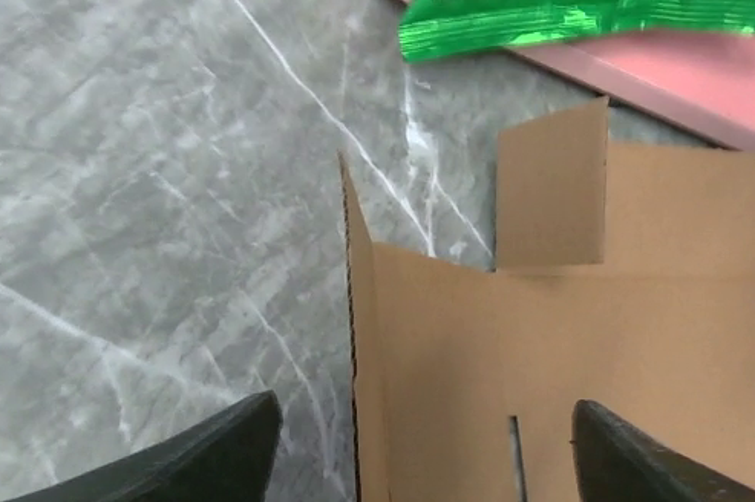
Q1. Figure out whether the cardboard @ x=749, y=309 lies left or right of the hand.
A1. Right

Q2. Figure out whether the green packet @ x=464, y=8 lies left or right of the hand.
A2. Right

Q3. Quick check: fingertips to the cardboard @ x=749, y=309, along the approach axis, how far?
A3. About 0.12 metres

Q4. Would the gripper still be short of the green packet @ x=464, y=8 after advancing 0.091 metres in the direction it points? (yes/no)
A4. Yes

